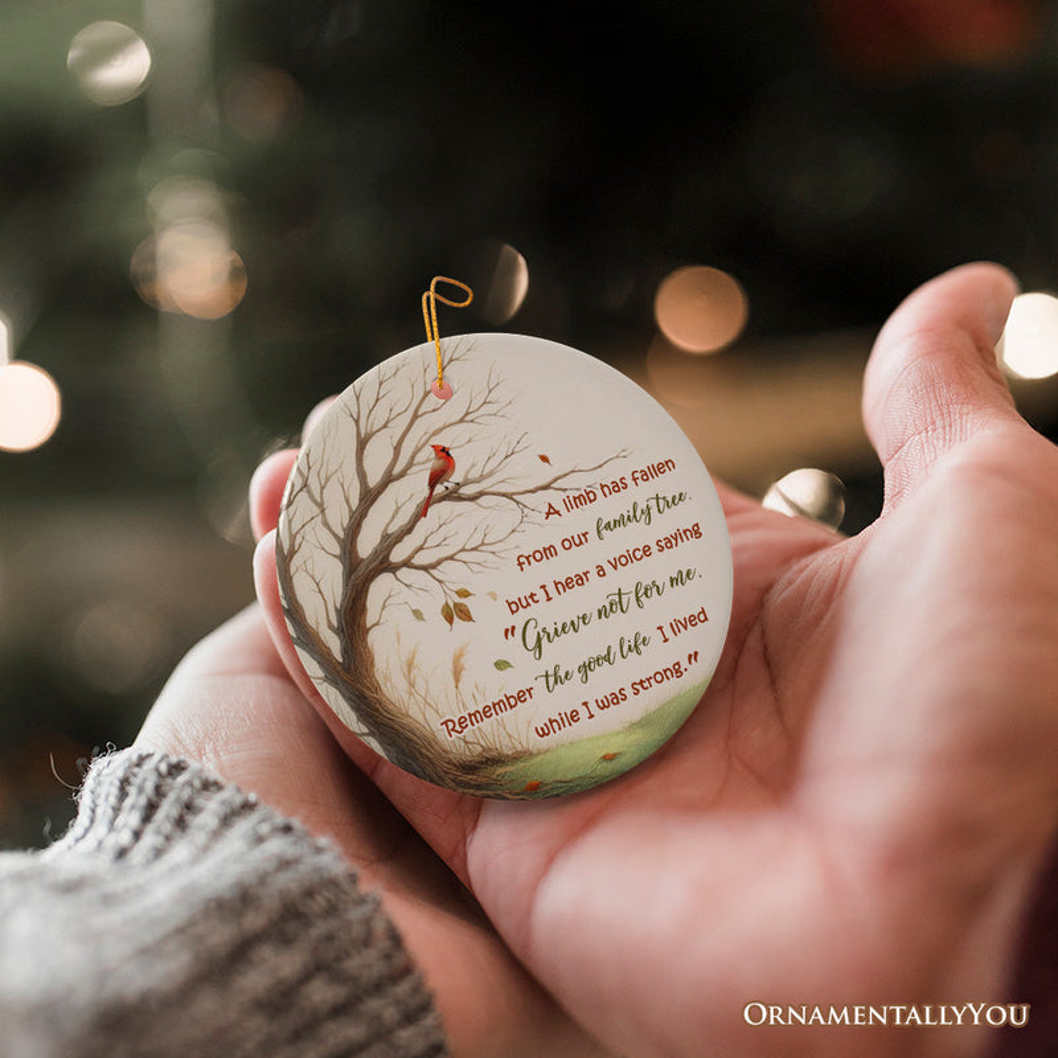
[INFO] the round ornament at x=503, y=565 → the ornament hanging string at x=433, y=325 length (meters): 0.04
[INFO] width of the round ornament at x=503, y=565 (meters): 0.07
